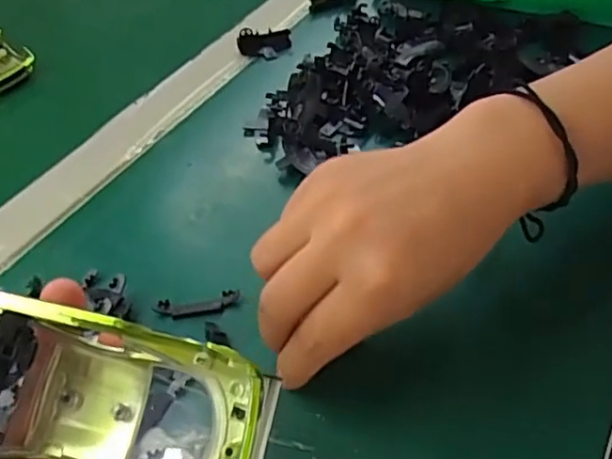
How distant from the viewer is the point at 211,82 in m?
0.456

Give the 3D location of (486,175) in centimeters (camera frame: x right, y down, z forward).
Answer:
(7.5, -2.2, 26.2)

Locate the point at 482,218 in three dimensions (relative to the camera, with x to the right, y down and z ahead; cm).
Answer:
(7.5, -0.5, 26.8)

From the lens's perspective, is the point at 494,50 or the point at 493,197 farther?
the point at 494,50

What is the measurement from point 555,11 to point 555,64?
0.317 ft

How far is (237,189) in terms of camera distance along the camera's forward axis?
39.7 centimetres

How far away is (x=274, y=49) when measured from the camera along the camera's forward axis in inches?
19.01

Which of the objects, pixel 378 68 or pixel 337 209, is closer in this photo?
pixel 337 209

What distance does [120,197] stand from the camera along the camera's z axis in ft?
1.257

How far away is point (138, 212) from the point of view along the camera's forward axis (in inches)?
15.12

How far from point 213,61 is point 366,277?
302 mm

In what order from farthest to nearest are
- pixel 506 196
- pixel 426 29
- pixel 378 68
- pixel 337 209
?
pixel 426 29 > pixel 378 68 > pixel 506 196 > pixel 337 209

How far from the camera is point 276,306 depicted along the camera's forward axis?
250 mm

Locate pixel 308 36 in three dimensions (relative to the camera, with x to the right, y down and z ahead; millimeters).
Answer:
(2, -149, 491)

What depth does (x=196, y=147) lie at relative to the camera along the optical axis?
1.340ft

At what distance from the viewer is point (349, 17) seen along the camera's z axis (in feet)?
1.607

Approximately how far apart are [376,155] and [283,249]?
0.182 feet

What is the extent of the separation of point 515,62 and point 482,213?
7.40 inches

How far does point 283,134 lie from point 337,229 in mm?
155

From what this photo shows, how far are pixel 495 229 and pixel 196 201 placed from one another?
0.192 metres

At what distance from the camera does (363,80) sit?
41.9cm

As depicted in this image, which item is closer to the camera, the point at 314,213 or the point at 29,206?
the point at 314,213

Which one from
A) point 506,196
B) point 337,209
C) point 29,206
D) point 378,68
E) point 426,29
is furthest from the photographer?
point 426,29
